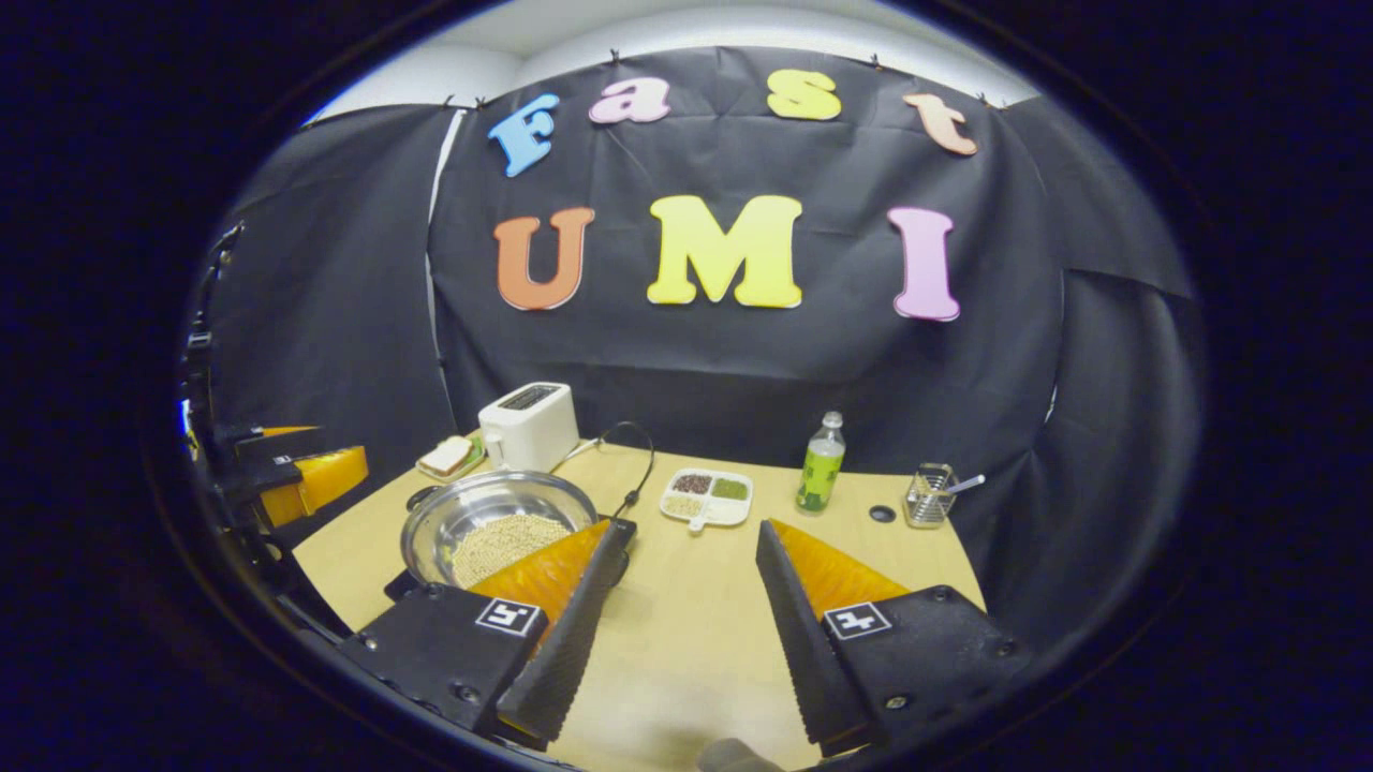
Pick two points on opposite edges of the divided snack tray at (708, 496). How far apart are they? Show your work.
True span ~ 15.3 cm
Opposite edges: (662, 494), (749, 509)
Apparent span = sqrt((749 - 662)**2 + (509 - 494)**2) = 88 px
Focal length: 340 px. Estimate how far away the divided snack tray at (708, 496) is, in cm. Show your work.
Distance from the camera = focal length * true span / apparent span = 340 * 15.3 / 88 = 59.1 cm
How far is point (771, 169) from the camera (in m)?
0.628
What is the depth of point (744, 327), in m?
0.744
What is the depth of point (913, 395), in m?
0.690
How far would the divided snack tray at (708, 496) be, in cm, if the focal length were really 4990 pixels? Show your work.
Distance from the camera = focal length * true span / apparent span = 4990 * 15.3 / 88 = 867.6 cm
